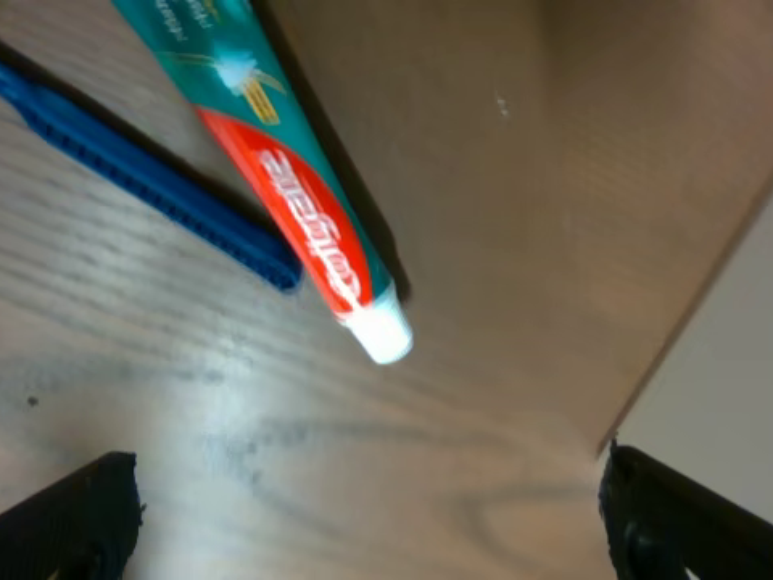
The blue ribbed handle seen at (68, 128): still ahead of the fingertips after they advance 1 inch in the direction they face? Yes
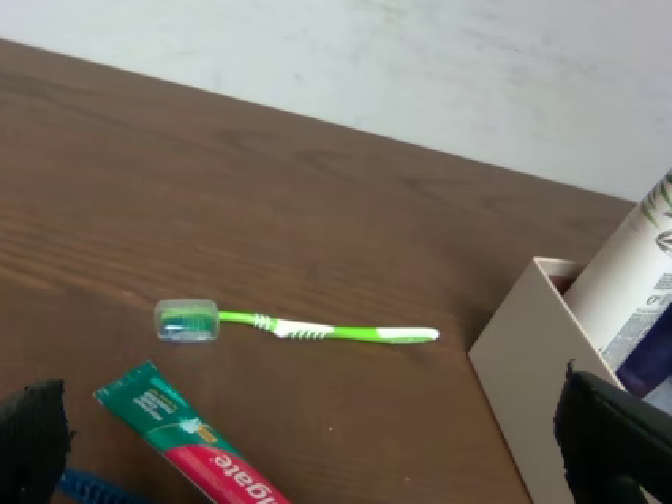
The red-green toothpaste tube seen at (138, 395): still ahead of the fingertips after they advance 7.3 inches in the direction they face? No
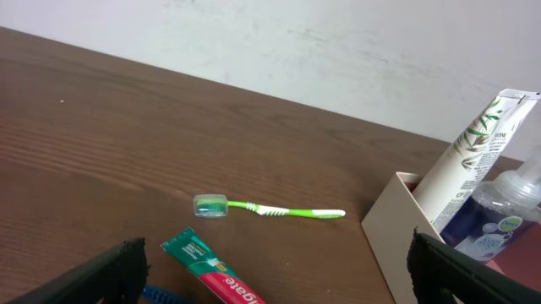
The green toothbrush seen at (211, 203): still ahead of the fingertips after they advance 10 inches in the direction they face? No
